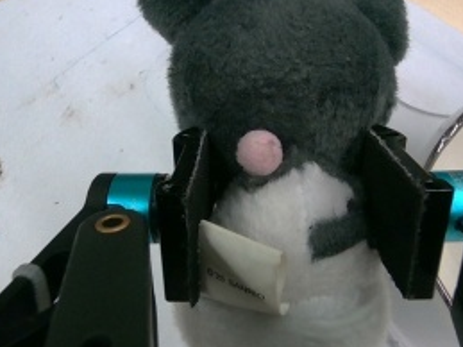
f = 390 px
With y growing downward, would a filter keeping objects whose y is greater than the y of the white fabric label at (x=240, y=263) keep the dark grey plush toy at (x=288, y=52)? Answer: no
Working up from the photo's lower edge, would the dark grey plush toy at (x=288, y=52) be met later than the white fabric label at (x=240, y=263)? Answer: yes
